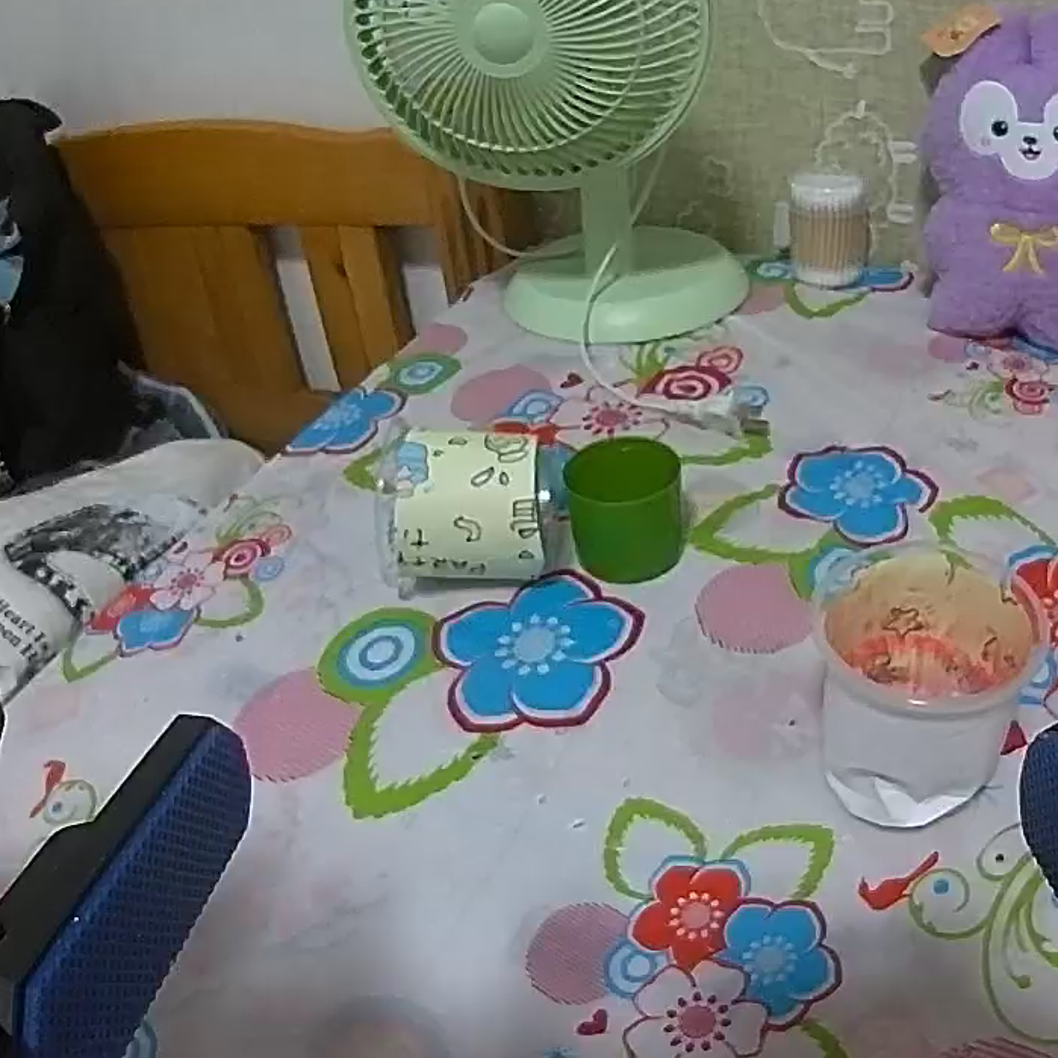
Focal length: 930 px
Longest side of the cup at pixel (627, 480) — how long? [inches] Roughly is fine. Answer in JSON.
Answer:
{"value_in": 3}
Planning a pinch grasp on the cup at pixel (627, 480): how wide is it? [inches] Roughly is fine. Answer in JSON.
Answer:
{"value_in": 2}
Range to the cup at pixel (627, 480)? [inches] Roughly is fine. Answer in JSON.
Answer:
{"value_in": 17}
